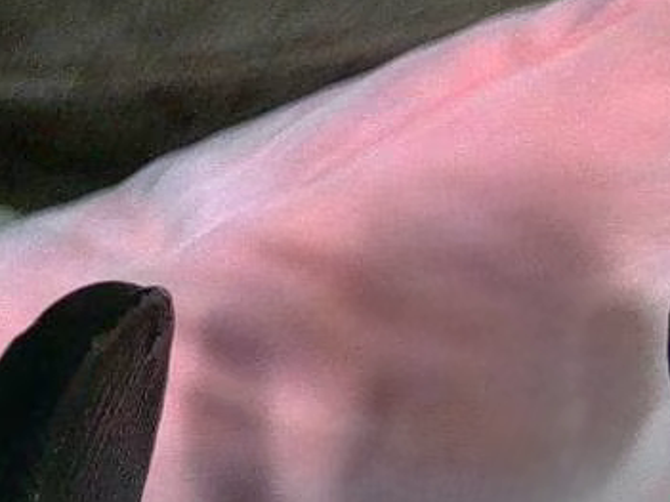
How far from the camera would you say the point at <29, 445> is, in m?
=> Looks like 0.068 meters.
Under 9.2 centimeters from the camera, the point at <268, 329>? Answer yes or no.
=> no
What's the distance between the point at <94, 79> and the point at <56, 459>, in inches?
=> 4.8 inches
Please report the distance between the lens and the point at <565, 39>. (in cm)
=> 14.1 centimeters or so.
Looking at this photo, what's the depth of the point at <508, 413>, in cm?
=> Depth: 15.7 centimeters.
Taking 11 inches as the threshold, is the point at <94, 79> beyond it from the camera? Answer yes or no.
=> no
